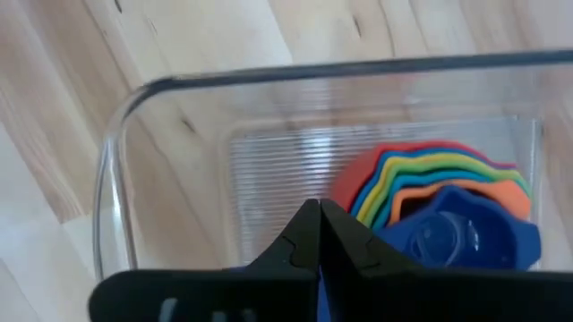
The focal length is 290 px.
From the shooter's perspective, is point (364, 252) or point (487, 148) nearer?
point (364, 252)

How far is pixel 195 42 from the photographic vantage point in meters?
0.172

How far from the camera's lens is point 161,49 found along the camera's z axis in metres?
0.171

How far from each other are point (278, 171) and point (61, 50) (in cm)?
14.8

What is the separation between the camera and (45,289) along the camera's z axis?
0.184 m

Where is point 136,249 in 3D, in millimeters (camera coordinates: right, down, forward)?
(-99, 55, 184)

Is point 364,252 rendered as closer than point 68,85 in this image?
Yes

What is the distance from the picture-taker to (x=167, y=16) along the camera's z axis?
16.9cm

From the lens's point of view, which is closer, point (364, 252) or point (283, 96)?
point (364, 252)

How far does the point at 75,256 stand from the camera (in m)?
0.183

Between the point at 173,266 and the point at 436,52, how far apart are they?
217 millimetres

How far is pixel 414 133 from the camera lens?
185 mm

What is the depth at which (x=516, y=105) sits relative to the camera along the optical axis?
7.30 inches

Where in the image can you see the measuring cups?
(430, 179)

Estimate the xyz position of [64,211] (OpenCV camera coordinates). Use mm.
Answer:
(-142, 30, 179)

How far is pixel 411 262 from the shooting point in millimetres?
62

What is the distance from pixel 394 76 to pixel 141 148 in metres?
0.164

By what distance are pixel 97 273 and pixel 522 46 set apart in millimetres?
309

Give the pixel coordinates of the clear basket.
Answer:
(314, 72)
